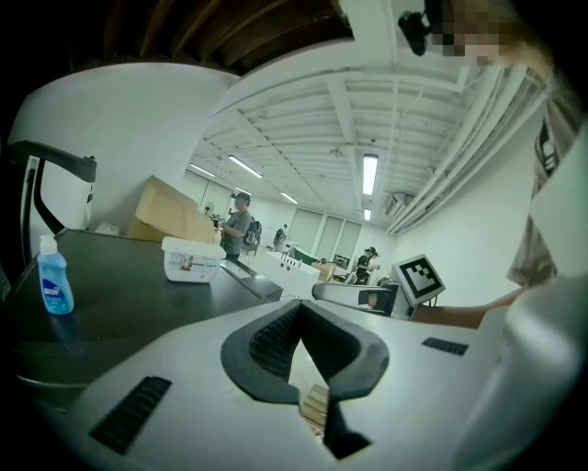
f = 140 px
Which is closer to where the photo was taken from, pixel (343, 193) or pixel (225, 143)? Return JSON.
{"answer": "pixel (225, 143)"}
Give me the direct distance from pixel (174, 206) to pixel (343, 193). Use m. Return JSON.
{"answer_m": 4.0}
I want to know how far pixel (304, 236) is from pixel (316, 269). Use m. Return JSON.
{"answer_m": 1.6}
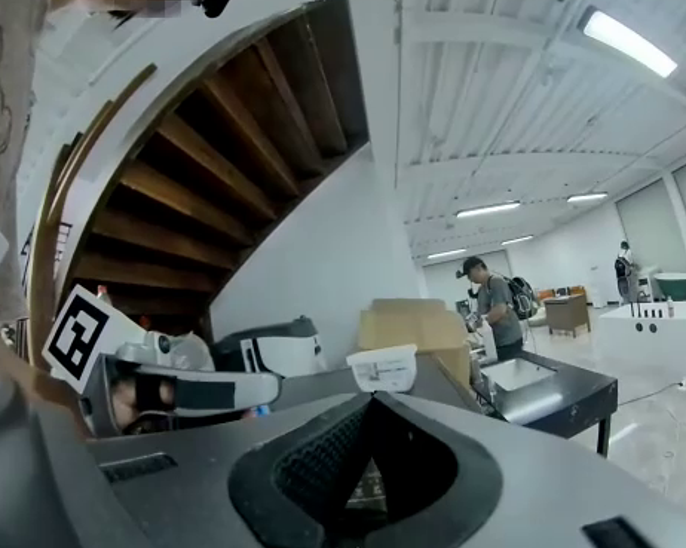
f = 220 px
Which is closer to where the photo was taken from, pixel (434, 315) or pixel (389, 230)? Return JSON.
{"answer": "pixel (434, 315)"}
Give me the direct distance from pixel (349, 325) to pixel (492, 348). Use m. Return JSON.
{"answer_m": 1.1}
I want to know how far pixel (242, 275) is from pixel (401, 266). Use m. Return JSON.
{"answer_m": 1.4}
